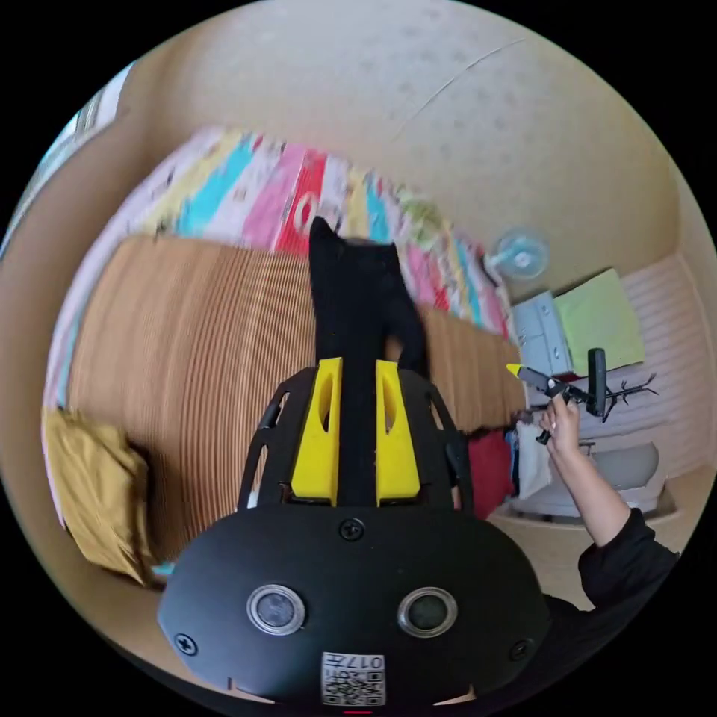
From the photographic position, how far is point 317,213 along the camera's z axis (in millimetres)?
530

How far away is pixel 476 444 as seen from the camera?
0.668m

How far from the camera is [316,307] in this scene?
19.54 inches

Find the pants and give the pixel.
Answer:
(351, 299)
